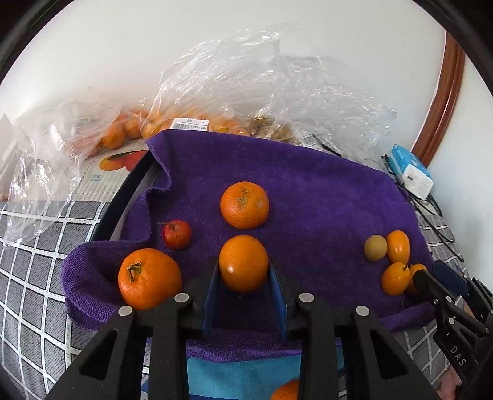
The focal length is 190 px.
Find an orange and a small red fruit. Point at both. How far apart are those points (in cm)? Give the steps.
Orange: at (243, 262), depth ~ 10.1 cm
Small red fruit: at (176, 234), depth ~ 13.1 cm
Difference in the image plane ~ 5.0 cm
Depth difference = 13.1 - 10.1 = 3.0 cm
Distance = sqrt(difference in the image plane**2 + depth difference**2) = sqrt(5.0**2 + 3.0**2) = 5.8 cm
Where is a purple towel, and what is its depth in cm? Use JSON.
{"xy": [308, 191], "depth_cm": 21.2}
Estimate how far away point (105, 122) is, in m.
0.18
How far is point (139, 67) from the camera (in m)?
0.23
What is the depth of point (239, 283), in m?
0.10
